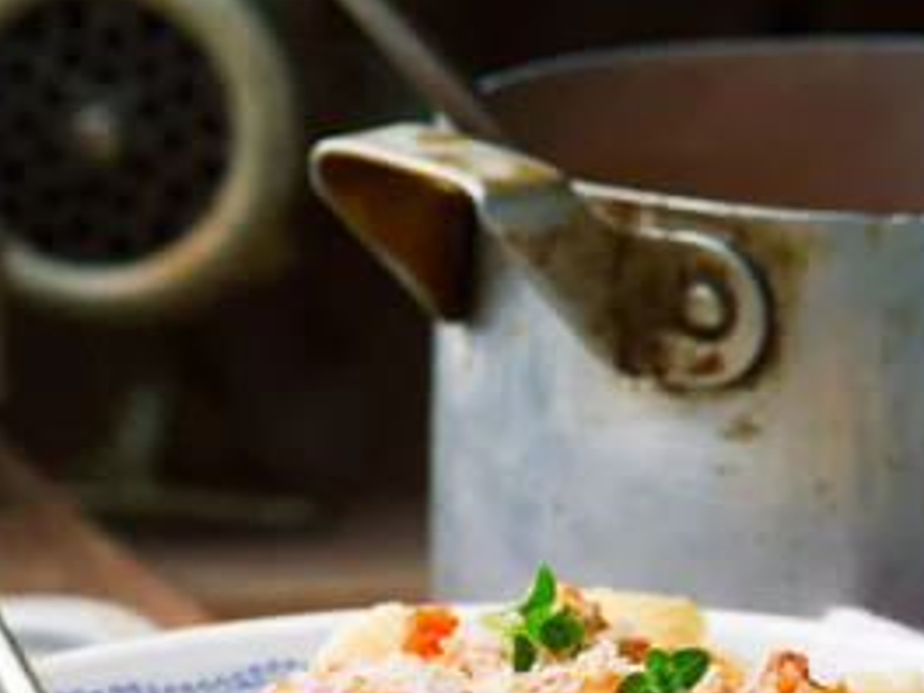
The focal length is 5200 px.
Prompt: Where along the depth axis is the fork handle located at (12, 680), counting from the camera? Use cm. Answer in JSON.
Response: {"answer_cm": 88.2}

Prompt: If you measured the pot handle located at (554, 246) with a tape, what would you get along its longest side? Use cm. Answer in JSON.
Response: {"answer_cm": 8.9}

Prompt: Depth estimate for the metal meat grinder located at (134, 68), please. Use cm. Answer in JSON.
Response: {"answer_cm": 126.2}

